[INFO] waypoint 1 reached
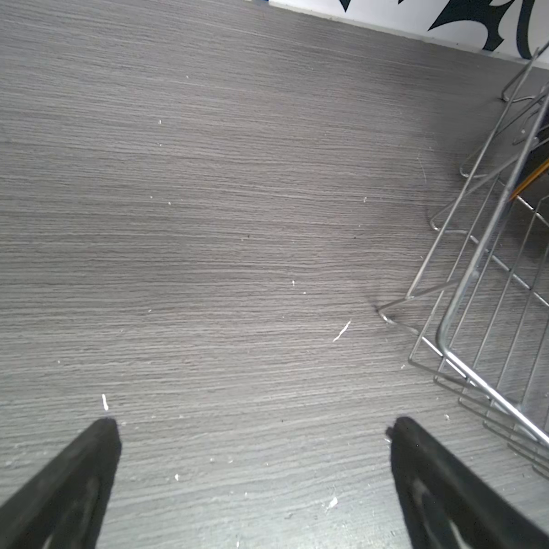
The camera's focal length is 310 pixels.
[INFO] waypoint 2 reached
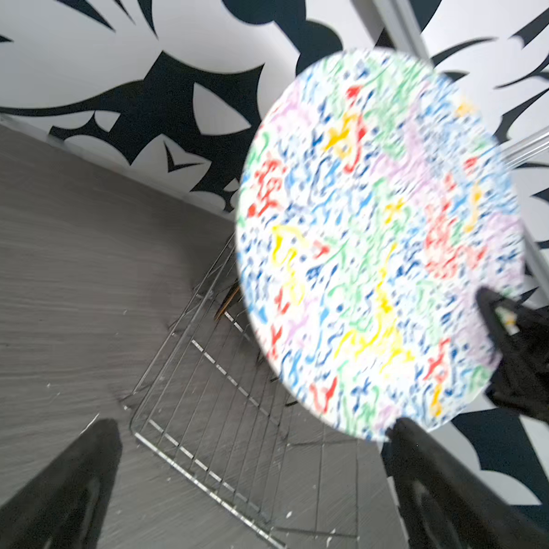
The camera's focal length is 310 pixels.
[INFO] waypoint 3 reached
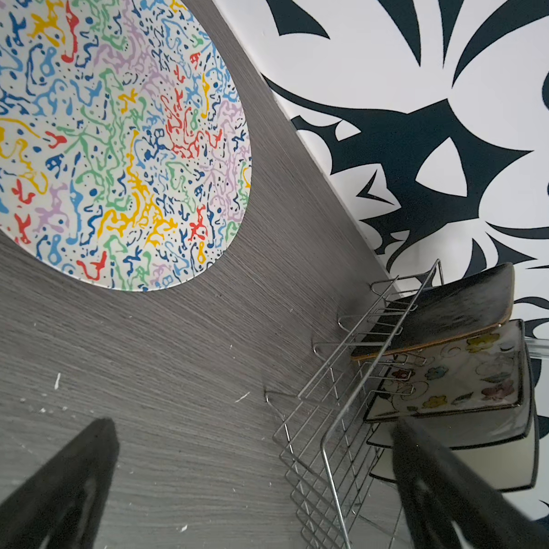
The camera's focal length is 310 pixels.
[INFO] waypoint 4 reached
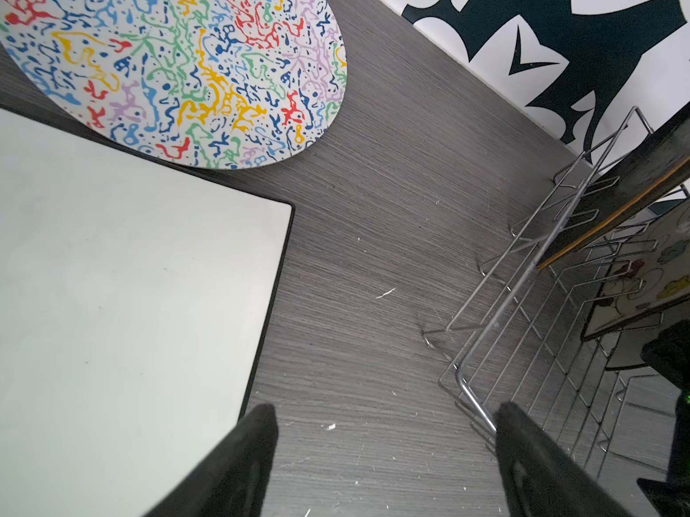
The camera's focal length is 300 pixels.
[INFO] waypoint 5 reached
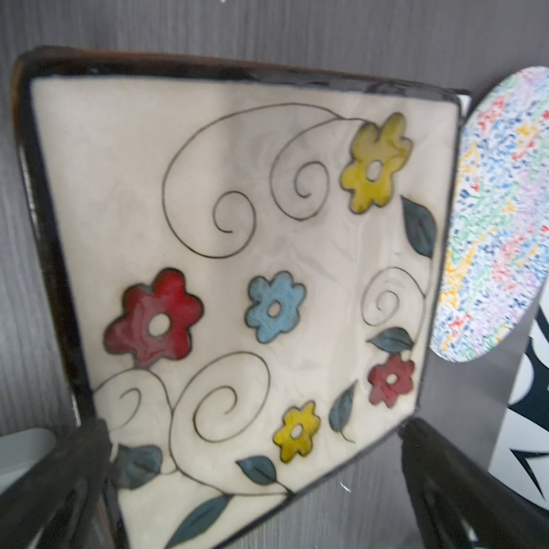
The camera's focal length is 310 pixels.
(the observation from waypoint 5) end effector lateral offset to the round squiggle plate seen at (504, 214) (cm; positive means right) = +25
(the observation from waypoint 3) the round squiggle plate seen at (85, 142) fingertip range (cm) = 22
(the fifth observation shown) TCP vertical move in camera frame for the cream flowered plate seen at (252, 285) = up
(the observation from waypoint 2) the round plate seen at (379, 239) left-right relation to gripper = right
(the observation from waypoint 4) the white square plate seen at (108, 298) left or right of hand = left
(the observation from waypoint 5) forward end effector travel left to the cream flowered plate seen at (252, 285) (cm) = 6
